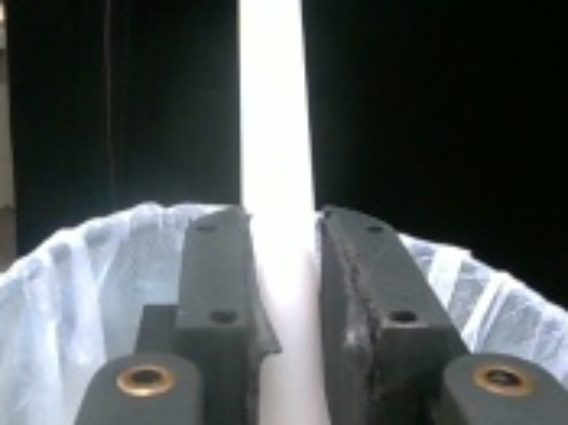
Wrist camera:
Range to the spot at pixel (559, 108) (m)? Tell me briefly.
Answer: The spot at pixel (559, 108) sits 1.16 m from the camera.
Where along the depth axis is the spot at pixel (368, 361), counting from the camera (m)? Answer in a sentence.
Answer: The picture puts the spot at pixel (368, 361) at a depth of 0.08 m.
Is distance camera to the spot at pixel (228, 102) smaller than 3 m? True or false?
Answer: true
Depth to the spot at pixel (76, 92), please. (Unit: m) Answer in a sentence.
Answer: From where the picture was taken, the spot at pixel (76, 92) is about 1.48 m away.
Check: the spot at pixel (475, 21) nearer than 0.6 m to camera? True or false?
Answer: false
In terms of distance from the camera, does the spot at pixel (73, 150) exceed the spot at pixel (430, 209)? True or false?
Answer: true
